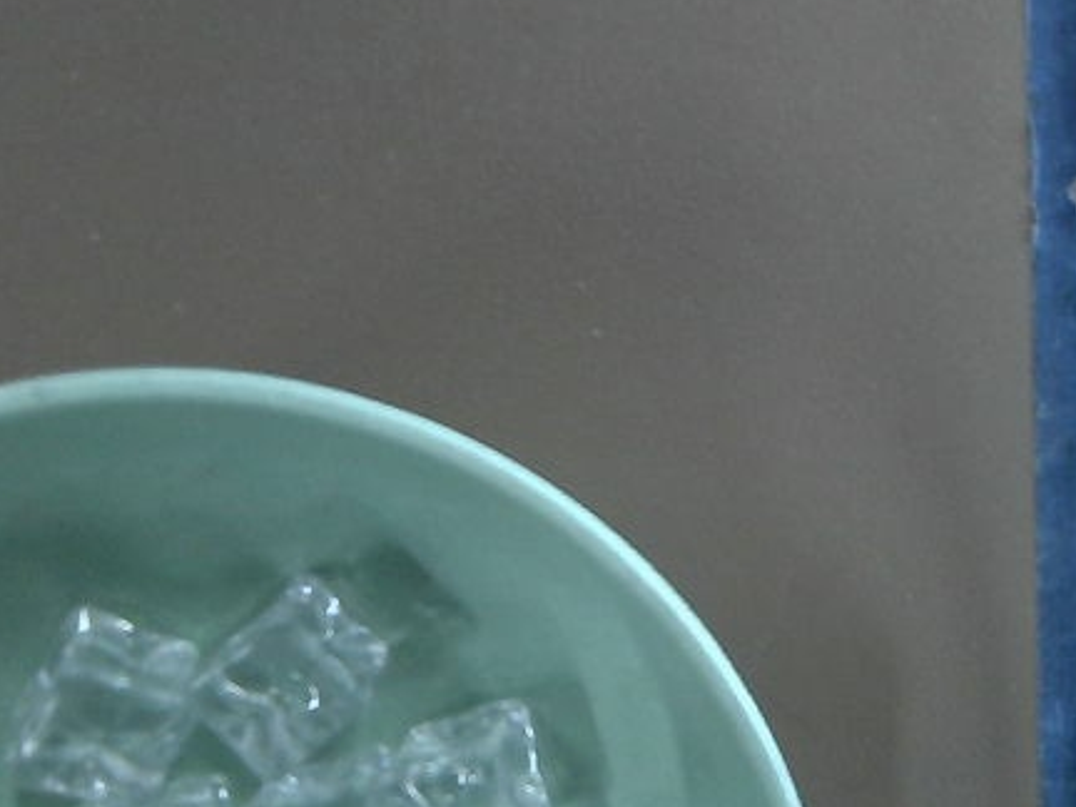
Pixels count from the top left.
Tell me how wide the ice at (103, 716) is. I need it in centimetres.
2.1 centimeters
